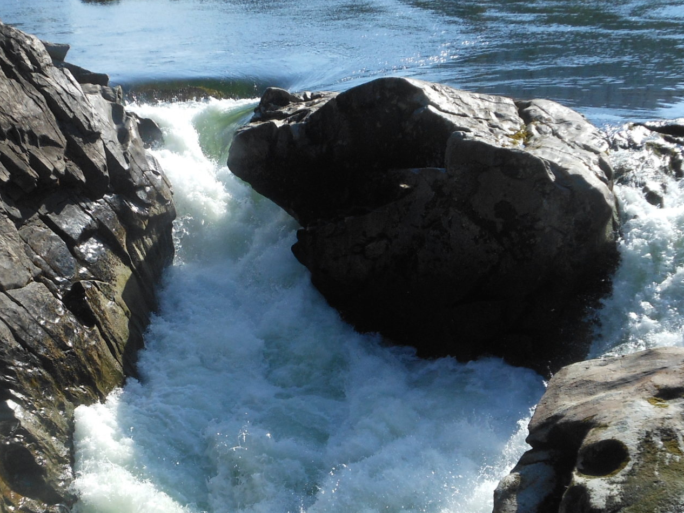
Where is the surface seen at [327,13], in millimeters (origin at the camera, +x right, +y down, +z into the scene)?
(-869, -12265, 40852)

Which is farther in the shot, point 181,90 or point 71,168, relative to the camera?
point 181,90

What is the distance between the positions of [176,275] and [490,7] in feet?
94.1

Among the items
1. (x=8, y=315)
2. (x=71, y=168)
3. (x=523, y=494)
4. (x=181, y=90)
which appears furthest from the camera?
(x=181, y=90)

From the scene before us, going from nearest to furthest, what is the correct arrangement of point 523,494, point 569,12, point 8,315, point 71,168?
point 523,494 → point 8,315 → point 71,168 → point 569,12

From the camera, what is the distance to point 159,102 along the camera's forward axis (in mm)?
22786

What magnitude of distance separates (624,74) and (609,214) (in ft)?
38.9

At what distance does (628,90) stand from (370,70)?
327 inches

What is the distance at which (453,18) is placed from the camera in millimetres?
36675

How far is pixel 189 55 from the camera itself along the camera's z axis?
2959 cm

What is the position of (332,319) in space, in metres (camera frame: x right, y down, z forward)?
(-0.22, 1.15, 14.45)

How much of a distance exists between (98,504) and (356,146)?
816 cm

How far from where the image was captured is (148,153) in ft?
55.0

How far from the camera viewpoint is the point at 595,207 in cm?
1327

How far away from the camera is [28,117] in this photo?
1274 cm

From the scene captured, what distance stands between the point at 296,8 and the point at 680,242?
110 ft

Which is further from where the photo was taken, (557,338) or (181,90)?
(181,90)

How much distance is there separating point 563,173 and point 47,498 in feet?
30.5

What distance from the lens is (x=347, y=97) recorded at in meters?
15.0

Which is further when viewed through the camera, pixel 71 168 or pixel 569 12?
pixel 569 12

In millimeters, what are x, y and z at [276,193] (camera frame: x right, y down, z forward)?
(-1335, -1261, 15789)

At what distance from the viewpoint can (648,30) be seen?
30346 mm

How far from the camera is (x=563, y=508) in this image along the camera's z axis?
754 cm
